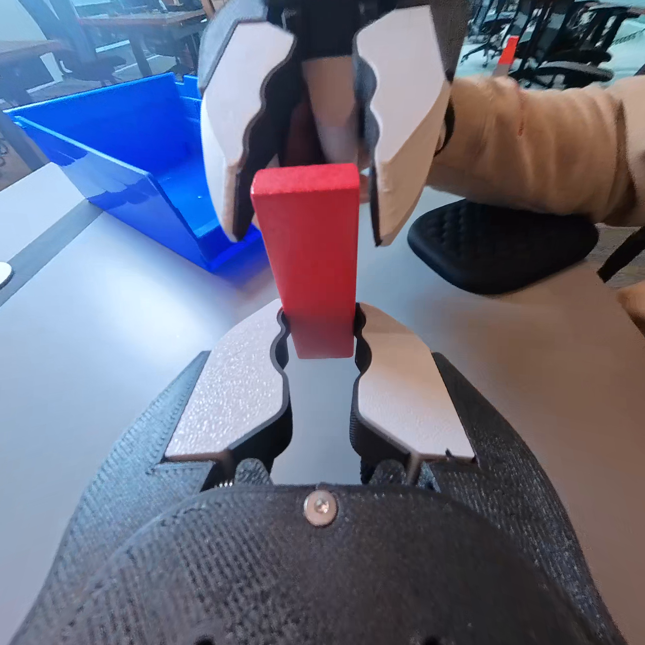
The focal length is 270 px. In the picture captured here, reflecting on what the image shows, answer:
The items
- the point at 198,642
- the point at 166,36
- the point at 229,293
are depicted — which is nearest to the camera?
the point at 198,642

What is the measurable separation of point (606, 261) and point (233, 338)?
0.847 meters

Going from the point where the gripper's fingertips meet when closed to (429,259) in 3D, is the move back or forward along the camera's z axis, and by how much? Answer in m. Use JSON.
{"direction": "forward", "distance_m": 0.125}

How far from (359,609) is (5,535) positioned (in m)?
0.223

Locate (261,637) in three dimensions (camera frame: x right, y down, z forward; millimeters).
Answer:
(-8, 43, 37)

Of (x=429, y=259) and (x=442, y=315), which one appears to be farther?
(x=429, y=259)

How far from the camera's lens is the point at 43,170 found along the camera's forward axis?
1.462 feet

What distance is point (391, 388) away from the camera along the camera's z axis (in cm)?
8.0

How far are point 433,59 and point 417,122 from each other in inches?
1.12

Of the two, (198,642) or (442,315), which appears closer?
(198,642)

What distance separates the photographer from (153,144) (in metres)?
0.413

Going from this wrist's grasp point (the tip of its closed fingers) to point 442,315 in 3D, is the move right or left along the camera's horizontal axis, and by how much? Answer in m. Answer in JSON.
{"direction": "right", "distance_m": 0.105}

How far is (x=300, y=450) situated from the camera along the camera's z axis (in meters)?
0.171

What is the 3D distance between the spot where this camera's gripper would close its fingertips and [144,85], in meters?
0.464

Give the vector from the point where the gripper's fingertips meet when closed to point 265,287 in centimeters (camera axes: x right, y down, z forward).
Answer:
(-5.5, -2.5, 11.8)

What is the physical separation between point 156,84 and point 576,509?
2.050 ft

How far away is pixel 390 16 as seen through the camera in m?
0.098

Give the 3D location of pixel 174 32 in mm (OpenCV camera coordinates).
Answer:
(-1262, -2475, 2309)

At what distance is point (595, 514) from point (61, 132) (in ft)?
1.990

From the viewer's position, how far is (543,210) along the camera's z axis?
27.7 cm

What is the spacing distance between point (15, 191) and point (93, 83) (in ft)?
14.244

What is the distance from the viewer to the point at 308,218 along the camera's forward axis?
0.078 m

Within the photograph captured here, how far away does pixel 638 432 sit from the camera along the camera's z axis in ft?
0.561

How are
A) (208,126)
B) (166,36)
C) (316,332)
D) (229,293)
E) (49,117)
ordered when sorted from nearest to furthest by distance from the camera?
(208,126) → (316,332) → (229,293) → (49,117) → (166,36)

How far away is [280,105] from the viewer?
0.347 feet

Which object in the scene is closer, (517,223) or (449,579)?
(449,579)

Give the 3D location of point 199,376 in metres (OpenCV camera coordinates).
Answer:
(-0.038, 0.017, 0.083)
